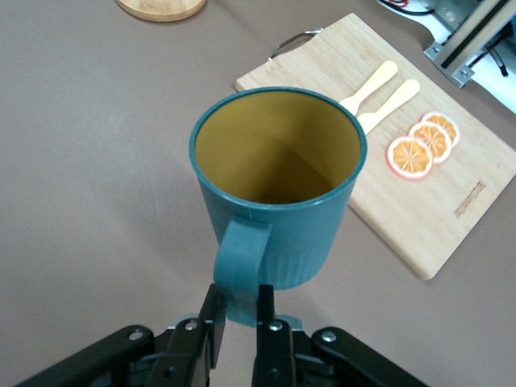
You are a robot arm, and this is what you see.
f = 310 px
What's the cup's width (metres)? Round it. Tell me briefly. Answer: The estimated width of the cup is 0.07 m.
real length of the cup (metres)? Round it. Tell me briefly. Answer: At full length, the cup measures close to 0.11 m.
between the handle seen at [244, 241] and the cup which is further from camera
Answer in a sentence. Answer: Of the handle seen at [244, 241] and the cup, the one sitting further away is the cup.
